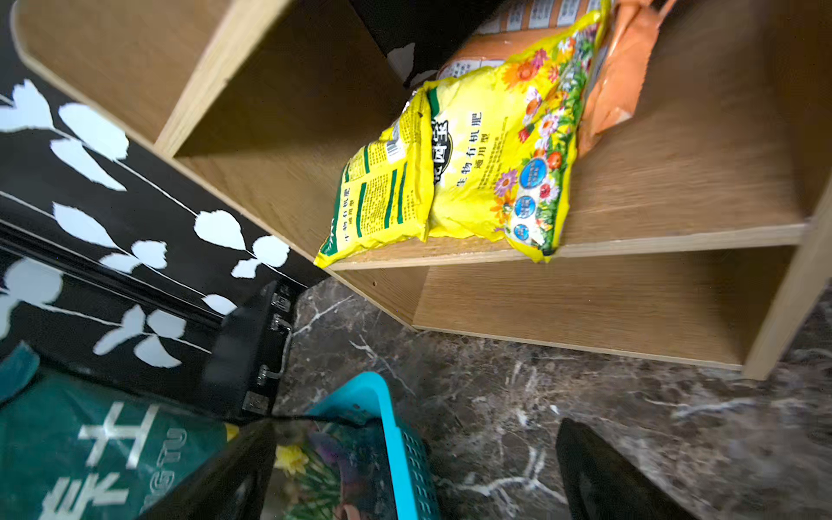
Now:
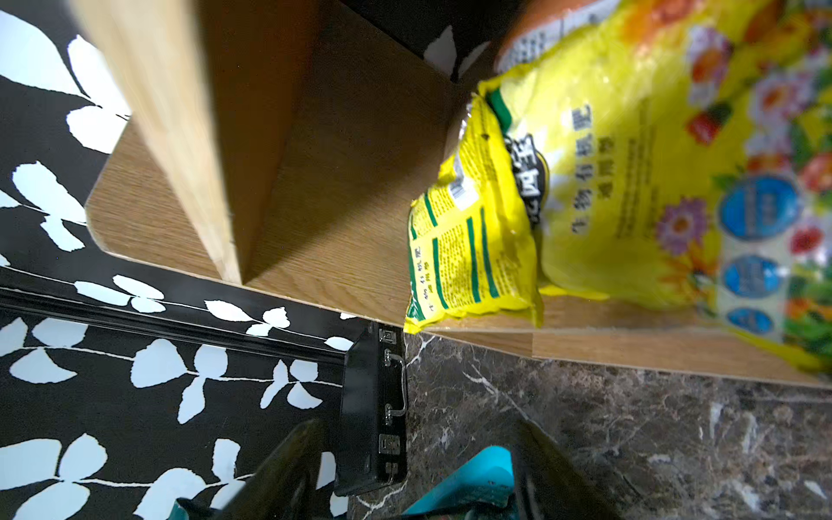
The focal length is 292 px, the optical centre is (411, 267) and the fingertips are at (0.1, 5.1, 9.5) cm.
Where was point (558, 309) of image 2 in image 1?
[437, 244]
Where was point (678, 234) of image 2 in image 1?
[503, 186]
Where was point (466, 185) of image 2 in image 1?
[398, 144]
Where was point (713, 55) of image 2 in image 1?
[535, 102]
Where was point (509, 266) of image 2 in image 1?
[415, 201]
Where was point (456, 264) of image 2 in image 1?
[377, 203]
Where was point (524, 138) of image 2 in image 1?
[443, 122]
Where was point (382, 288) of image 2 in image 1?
[304, 219]
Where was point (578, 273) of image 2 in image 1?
[452, 209]
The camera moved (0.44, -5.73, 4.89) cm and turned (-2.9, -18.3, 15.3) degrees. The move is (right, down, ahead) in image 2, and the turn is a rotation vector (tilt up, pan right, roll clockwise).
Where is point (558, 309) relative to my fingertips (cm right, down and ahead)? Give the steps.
Match in image 1: (437, 244)
Lens distortion: small
Corrected for the turn = (437, 244) rotated by (2.9, 18.3, -15.3) degrees = (527, 207)
Parallax in y = 207 - 309 = -102 px
Pixels from centre = 207 - 267 = -60 px
Depth = (focal length * move down - pixels from centre * move ahead) / parallax = (292 * (-5.73) - (-60) * 4.89) / (-102) = (-1673.16 - (-293.4)) / (-102) = -1379.76 / (-102) = 13.5 cm
Right of the camera = (x - centre x) * depth / focal length = (558 - 411) * 13.5 / 292 = 6.8 cm
Down from the camera = (y - centre y) * depth / focal length = (309 - 267) * 13.5 / 292 = 1.9 cm
Offset = (right, down, depth) - fingertips = (6.8, 1.9, 13.5) - (0.1, 5.1, 9.5) = (6.7, -3.2, 4.0) cm
Between the fingers? no
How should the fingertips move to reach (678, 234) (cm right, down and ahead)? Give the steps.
Match in image 1: (503, 186)
Lens distortion: small
Corrected for the turn = (503, 186) rotated by (2.9, 18.3, -15.3) degrees = (589, 116)
Parallax in y = 116 - 234 = -118 px
Pixels from centre = 116 - 267 = -151 px
Depth = (focal length * move down - pixels from centre * move ahead) / parallax = (292 * (-5.73) - (-151) * 4.89) / (-118) = (-1673.16 - (-738.39)) / (-118) = -934.77 / (-118) = 7.9 cm
Right of the camera = (x - centre x) * depth / focal length = (678 - 411) * 7.9 / 292 = 7.2 cm
Down from the camera = (y - centre y) * depth / focal length = (234 - 267) * 7.9 / 292 = -0.9 cm
Offset = (right, down, depth) - fingertips = (7.2, -0.9, 7.9) - (0.1, 5.1, 9.5) = (7.1, -6.0, -1.6) cm
Between the fingers? no
